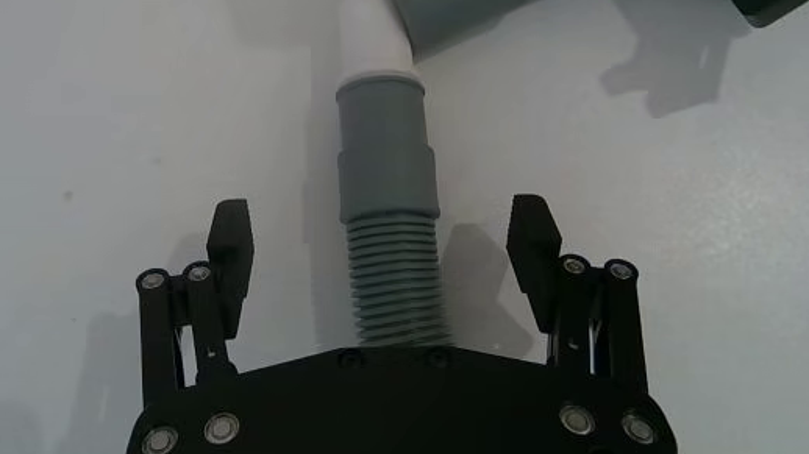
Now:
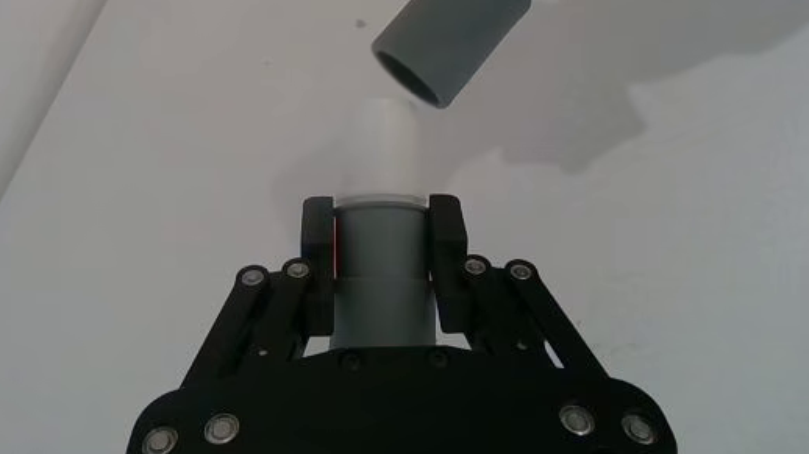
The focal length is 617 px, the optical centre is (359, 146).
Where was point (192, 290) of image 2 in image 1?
out of view
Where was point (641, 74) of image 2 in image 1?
out of view
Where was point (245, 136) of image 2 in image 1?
out of view
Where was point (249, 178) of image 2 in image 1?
out of view
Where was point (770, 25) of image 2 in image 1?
out of view
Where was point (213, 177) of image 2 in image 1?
out of view
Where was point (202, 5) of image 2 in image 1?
out of view
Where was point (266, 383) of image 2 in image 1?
on the gripper
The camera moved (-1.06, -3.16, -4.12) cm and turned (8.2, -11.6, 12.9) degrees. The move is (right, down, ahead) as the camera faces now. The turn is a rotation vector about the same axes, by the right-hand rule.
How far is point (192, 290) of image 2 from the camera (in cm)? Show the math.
Same point in image 1: out of view, so can't triangulate
Depth by eye ≈ 20.7 cm
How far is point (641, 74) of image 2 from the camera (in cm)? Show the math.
Same point in image 1: out of view, so can't triangulate
Depth by eye ≈ 21.6 cm
